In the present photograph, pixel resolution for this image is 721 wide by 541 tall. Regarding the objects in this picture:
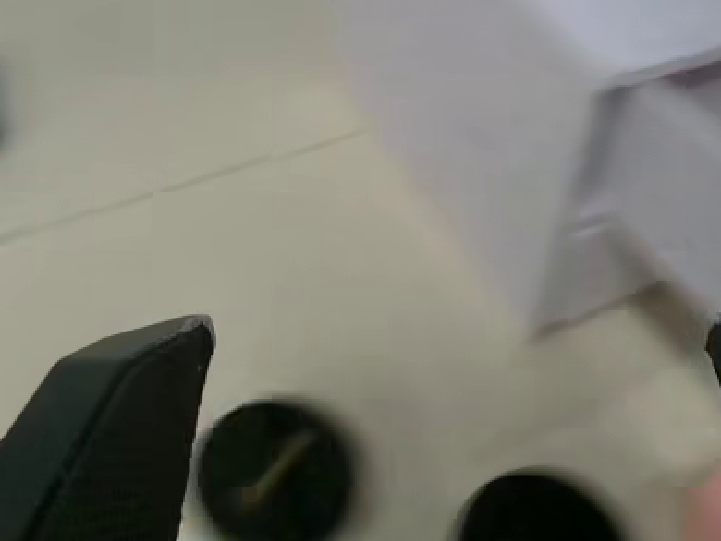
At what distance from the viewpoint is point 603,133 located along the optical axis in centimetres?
20.3

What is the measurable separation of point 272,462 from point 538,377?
0.337 ft

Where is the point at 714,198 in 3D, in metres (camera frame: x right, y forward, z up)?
(0.092, 0.185, 0.019)

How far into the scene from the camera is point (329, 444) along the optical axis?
0.735 feet

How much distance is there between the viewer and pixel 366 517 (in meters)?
0.230

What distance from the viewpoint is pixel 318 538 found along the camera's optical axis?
0.206 metres

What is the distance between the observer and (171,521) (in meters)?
0.085

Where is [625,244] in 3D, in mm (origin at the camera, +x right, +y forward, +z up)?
(92, 249, 9)

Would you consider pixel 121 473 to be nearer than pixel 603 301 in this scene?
Yes

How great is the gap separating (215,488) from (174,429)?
0.136 m

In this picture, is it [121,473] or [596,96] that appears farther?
[596,96]

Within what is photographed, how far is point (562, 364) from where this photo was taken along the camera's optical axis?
26.6 centimetres

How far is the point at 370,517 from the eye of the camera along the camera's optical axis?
23.0cm

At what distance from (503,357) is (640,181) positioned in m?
0.088

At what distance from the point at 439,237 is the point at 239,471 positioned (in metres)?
0.137

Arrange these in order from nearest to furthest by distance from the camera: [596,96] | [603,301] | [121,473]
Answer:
1. [121,473]
2. [596,96]
3. [603,301]

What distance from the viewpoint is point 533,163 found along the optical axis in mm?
225

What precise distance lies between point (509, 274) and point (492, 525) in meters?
0.095

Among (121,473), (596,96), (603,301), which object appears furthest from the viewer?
(603,301)

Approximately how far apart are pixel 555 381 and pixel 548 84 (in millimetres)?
110

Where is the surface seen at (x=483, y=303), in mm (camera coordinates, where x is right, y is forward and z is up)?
(49, 286, -13)

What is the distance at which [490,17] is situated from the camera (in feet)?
0.725
